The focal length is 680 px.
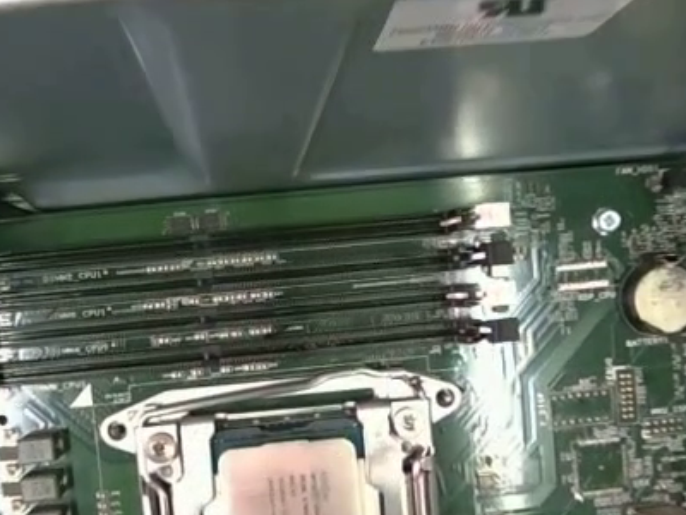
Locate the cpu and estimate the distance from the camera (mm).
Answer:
[295, 512], 184 mm

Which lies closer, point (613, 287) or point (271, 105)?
point (271, 105)

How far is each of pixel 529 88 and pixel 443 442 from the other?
0.367 ft

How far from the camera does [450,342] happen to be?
0.200 meters

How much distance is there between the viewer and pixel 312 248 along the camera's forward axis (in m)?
0.196

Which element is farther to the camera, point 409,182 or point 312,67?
point 409,182

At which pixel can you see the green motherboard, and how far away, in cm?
[592, 442], 20.6 cm

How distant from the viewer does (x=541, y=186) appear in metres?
0.208

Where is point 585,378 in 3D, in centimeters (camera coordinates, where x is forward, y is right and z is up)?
(20.7, 7.2, -3.6)

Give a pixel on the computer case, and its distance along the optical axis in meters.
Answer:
[251,79], 0.104 meters

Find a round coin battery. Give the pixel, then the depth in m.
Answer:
(661, 296), 0.205 m

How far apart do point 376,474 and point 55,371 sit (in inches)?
3.76

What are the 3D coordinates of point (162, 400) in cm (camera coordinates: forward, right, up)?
(18.7, -5.1, -4.1)

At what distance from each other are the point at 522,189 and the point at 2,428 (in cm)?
16.5

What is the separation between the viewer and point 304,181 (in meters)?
0.189

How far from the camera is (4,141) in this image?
0.128 metres

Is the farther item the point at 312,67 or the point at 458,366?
the point at 458,366

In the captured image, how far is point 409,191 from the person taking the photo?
200 millimetres

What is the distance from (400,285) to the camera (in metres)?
0.197

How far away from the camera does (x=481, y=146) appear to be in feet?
0.566

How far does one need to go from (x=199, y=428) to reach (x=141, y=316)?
1.40 inches
